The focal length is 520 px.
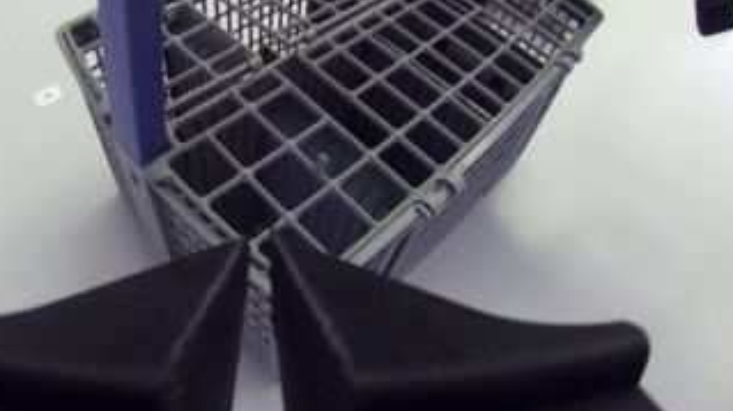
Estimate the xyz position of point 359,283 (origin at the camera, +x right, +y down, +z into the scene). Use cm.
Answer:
(-0.1, 1.2, 7.8)

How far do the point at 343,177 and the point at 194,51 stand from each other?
81mm

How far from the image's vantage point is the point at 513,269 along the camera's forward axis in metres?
0.290

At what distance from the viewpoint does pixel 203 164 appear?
151 millimetres

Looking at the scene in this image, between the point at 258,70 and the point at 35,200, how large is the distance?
0.596 ft

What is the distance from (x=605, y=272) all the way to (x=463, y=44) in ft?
0.595

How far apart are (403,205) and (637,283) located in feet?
0.755

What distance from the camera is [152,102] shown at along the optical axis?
5.15 inches

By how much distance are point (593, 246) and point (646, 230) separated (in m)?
0.051

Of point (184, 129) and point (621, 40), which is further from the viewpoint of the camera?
point (621, 40)

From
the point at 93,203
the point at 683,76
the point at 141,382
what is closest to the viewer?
the point at 141,382

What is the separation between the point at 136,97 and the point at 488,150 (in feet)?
0.371

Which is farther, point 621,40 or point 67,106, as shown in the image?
point 621,40

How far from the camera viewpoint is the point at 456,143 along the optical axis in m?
0.165

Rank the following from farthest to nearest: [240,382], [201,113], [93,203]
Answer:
[93,203], [240,382], [201,113]

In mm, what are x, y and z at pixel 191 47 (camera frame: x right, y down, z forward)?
(-64, -58, 177)

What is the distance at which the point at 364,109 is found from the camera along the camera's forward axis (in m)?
0.166

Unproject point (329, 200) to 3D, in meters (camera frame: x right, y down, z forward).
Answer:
(-0.010, -0.001, 0.150)

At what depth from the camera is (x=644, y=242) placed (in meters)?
0.316

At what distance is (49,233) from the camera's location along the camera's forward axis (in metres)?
0.247

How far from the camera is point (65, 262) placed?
24.1 centimetres

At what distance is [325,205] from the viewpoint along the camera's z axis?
0.150 meters
